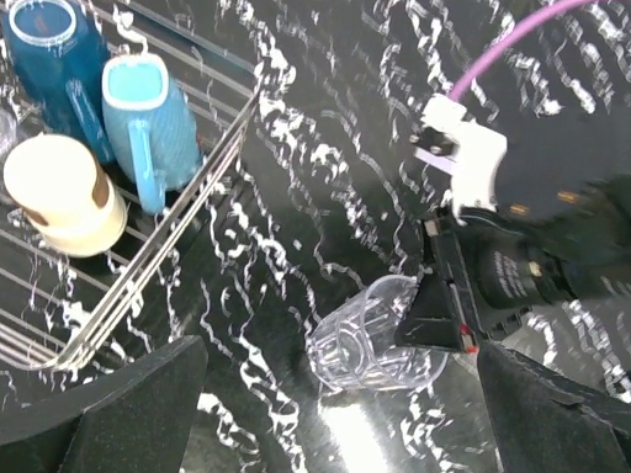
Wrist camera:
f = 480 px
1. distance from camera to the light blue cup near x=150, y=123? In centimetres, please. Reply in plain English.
In camera coordinates, the light blue cup near x=150, y=123 has a depth of 38.7 centimetres.
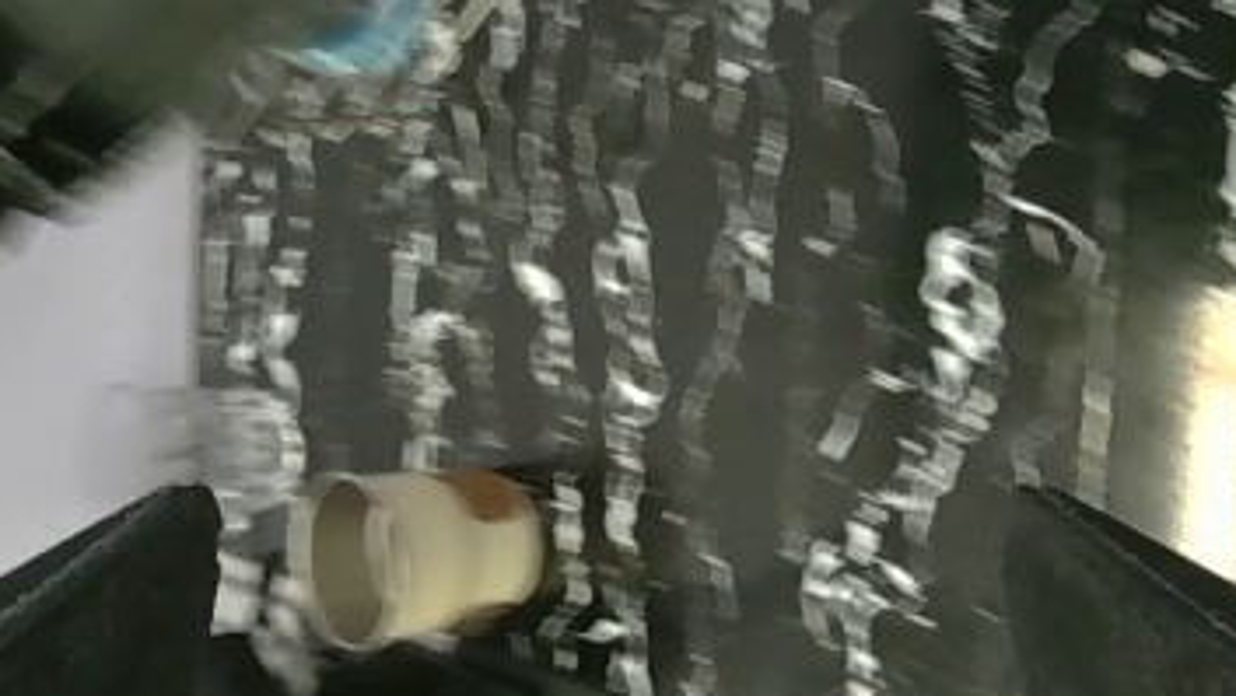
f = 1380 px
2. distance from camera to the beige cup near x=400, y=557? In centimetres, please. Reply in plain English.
In camera coordinates, the beige cup near x=400, y=557 has a depth of 57.6 centimetres.
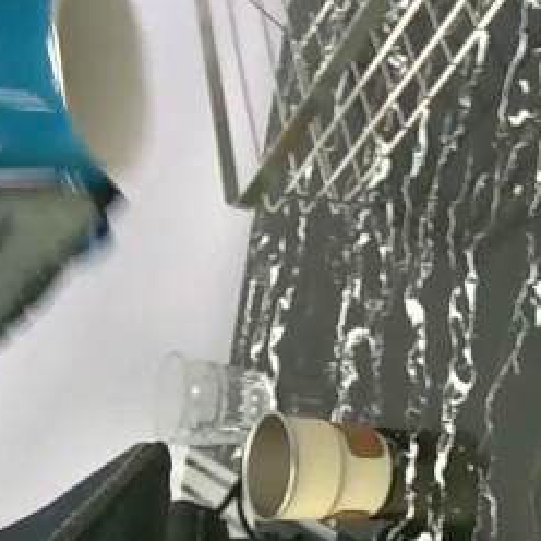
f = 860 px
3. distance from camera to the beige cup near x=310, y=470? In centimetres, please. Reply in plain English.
In camera coordinates, the beige cup near x=310, y=470 has a depth of 57.3 centimetres.
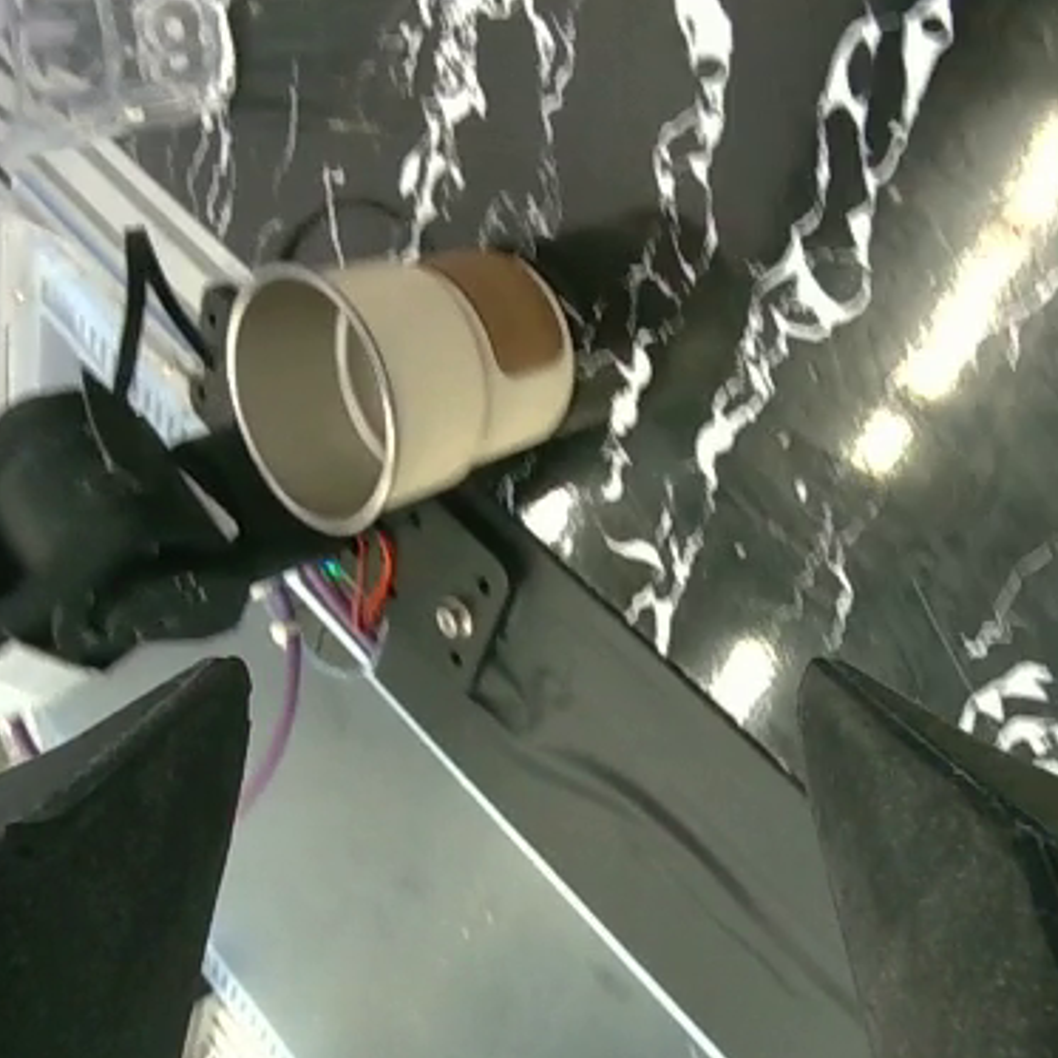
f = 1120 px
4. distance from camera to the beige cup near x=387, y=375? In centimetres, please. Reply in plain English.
In camera coordinates, the beige cup near x=387, y=375 has a depth of 30.0 centimetres.
